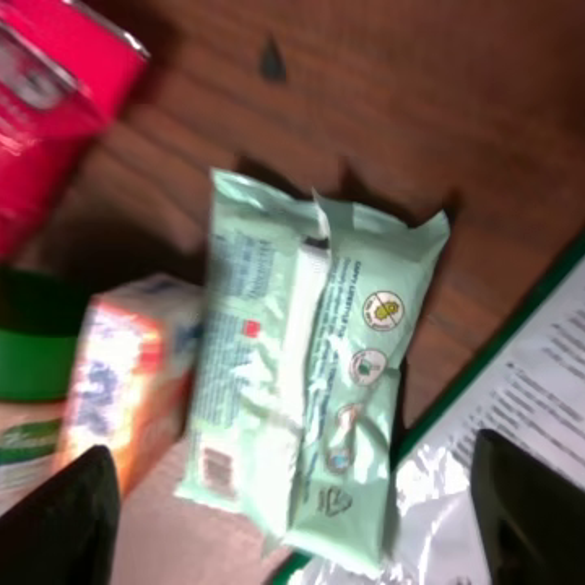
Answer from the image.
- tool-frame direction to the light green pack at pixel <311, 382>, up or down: down
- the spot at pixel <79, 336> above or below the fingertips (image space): above
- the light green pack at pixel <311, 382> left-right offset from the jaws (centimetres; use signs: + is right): 1.0
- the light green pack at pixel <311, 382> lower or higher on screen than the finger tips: higher
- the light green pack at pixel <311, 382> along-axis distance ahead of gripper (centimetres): 7.8
